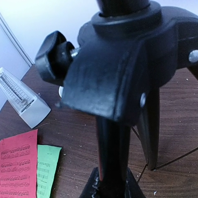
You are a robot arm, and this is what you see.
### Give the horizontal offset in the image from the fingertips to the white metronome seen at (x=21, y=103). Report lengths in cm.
My estimate is 26.4 cm left.

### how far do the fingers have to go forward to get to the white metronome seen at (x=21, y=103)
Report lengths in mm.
The white metronome seen at (x=21, y=103) is 263 mm ahead.

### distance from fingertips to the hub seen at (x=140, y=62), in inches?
The hub seen at (x=140, y=62) is 3.3 in away.

